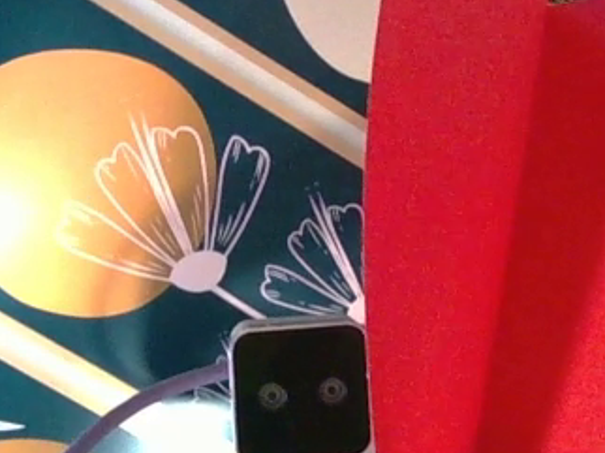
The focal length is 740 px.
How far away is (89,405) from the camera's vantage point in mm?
762

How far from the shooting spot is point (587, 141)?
0.157m

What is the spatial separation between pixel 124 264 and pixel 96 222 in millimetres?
48

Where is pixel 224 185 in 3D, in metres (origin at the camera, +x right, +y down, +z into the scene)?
(-0.073, -0.039, 0.720)

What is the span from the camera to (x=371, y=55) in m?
0.705

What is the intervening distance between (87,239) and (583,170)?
0.638m

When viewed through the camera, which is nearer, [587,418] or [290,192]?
[587,418]

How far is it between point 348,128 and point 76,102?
10.08 inches

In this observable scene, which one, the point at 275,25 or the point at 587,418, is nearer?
the point at 587,418

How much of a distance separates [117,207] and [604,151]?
2.038 feet

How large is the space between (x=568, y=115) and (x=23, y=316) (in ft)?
2.258

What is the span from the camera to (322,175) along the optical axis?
718 mm

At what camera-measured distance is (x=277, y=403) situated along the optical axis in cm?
23.0

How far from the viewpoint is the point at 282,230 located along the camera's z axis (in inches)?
28.54

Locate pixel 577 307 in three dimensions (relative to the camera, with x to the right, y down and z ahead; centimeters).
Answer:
(5.9, 1.7, 15.4)

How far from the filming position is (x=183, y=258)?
733 mm

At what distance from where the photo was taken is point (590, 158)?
0.157 m

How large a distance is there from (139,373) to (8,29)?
0.348 m

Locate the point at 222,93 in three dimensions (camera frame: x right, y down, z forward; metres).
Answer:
(-0.073, -0.125, 0.707)

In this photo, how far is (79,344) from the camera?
2.468 feet
